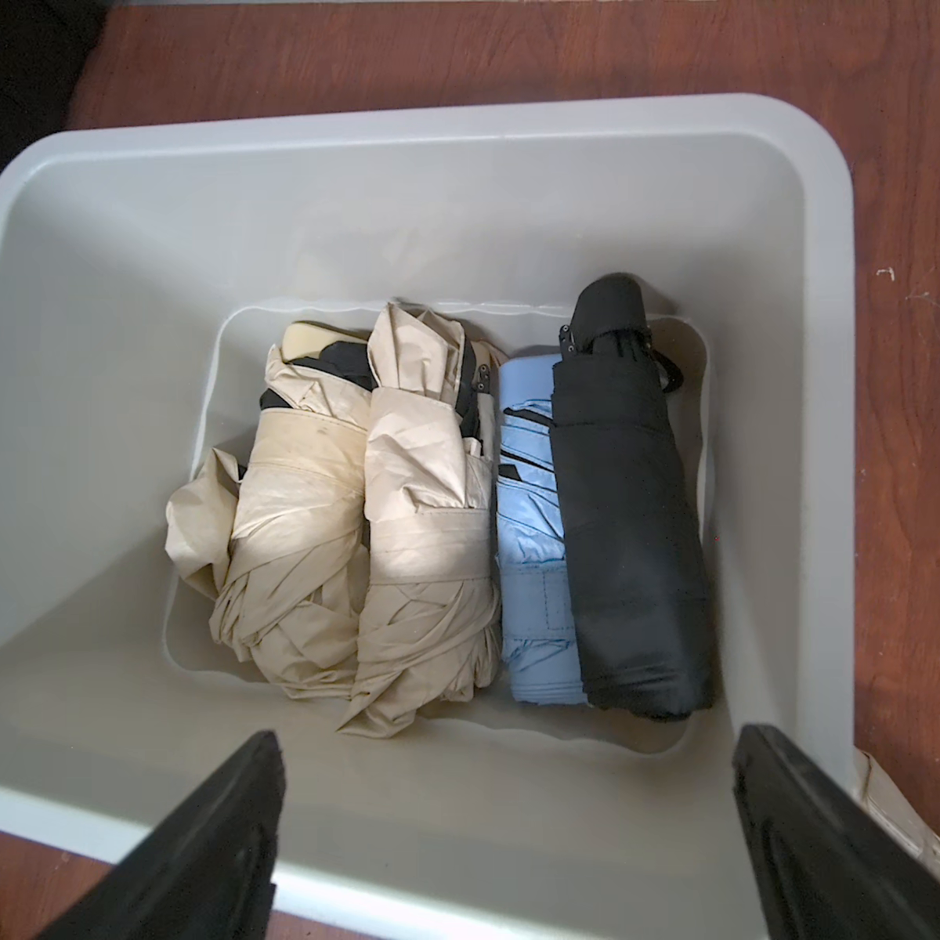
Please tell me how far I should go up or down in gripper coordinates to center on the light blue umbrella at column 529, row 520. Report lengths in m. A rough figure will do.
Move the gripper 0.04 metres down.
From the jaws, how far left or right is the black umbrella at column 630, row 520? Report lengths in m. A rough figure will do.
Best guess: 0.04 metres to the right.
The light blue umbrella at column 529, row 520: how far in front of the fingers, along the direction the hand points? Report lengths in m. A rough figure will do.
The light blue umbrella at column 529, row 520 is 0.14 metres ahead.
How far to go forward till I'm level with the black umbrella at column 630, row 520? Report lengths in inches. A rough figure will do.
Something like 4 inches.
